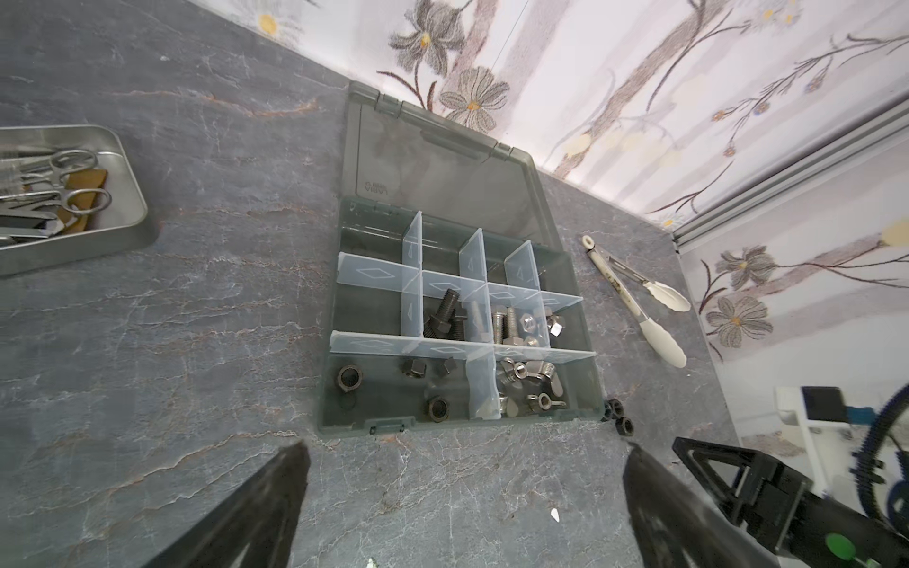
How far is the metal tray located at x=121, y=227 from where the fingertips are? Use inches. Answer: I estimate 11.4 inches.
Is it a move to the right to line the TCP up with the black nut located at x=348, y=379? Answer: No.
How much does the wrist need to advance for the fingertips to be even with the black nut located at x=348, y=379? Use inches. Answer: 6.0 inches along the approach axis.
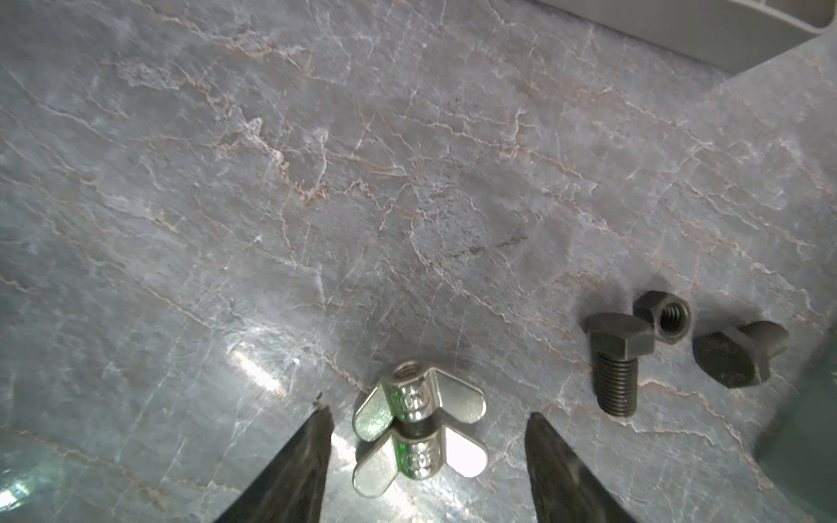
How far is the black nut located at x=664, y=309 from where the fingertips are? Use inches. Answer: I estimate 5.0 inches.
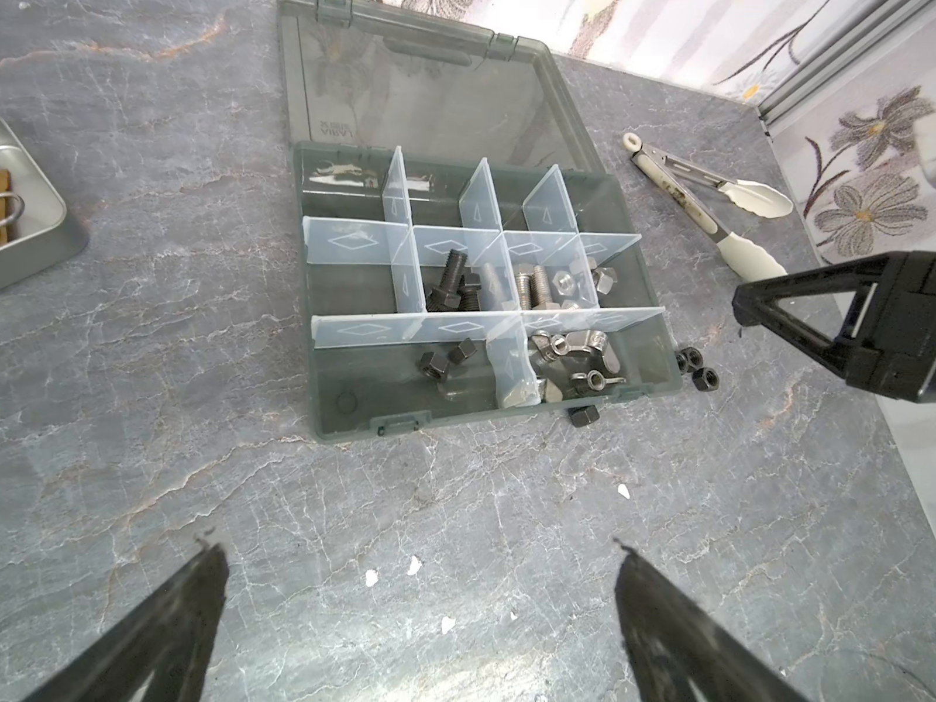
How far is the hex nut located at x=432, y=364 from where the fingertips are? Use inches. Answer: I estimate 7.8 inches.
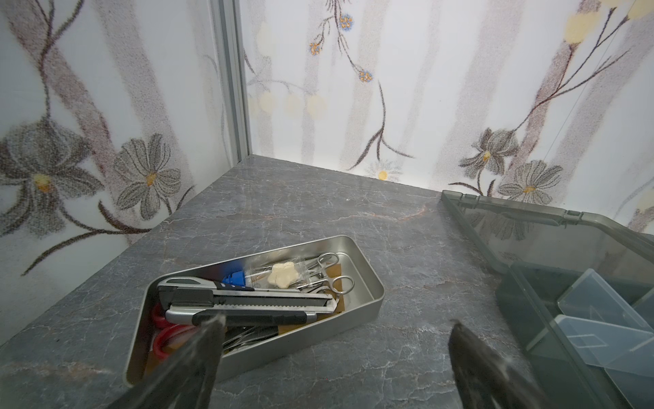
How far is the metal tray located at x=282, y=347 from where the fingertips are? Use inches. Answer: I estimate 4.4 inches.
